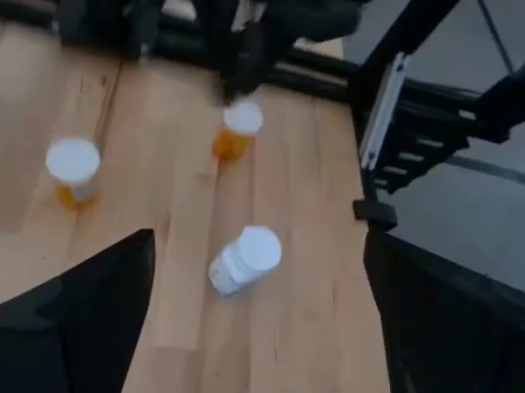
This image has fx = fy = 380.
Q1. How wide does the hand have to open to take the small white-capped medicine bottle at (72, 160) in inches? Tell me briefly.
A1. 1.4 in or so.

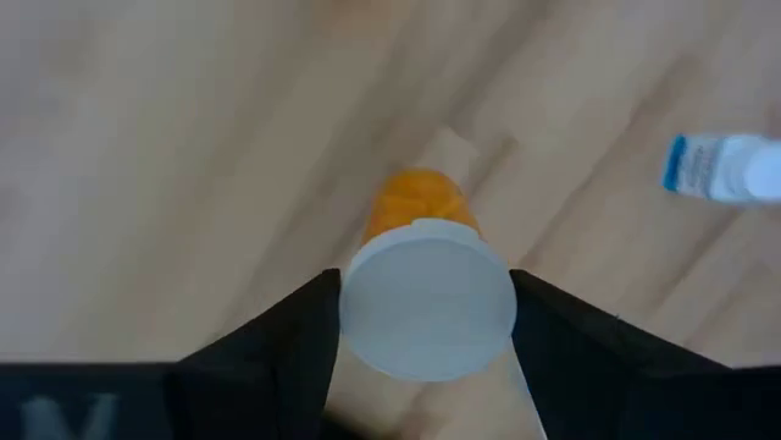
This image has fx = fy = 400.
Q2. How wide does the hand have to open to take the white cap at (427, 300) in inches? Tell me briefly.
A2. 1.7 in or so.

